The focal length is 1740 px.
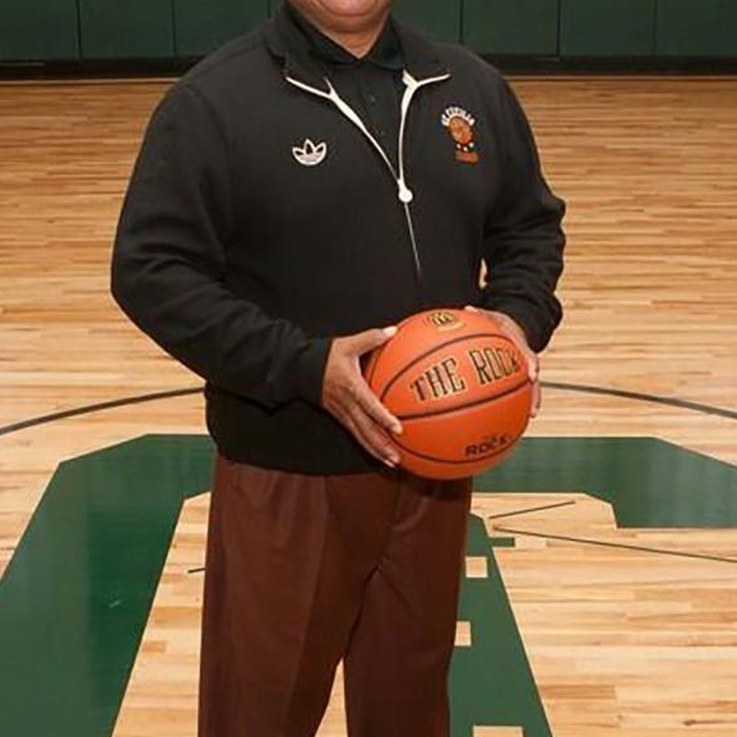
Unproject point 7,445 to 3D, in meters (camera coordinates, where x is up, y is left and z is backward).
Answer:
(-0.24, 1.10, -5.33)

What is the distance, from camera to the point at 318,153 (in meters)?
2.46

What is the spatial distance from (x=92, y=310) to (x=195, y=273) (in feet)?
14.7

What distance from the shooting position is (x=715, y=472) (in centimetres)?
505

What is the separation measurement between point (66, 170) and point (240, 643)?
7488 mm

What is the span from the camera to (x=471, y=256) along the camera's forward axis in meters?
2.65

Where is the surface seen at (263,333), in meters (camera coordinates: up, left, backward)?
(0.05, 0.15, -2.44)

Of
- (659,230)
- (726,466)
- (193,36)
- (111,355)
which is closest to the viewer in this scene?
(726,466)

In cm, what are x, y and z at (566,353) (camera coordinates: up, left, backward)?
(5, -72, -628)

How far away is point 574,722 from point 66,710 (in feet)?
3.55

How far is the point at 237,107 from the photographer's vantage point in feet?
8.03

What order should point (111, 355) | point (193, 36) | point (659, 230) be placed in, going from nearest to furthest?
1. point (111, 355)
2. point (659, 230)
3. point (193, 36)

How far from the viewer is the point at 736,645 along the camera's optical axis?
3.99 meters

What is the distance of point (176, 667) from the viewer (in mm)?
3915

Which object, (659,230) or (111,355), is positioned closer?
(111,355)

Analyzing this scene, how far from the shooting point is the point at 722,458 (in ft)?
16.9

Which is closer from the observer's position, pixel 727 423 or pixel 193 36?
pixel 727 423

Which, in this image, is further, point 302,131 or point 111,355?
point 111,355

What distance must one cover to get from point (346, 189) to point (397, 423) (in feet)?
1.12

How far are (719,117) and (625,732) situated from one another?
8251 millimetres

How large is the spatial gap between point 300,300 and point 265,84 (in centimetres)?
31

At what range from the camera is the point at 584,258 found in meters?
7.77

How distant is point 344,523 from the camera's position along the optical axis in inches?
103
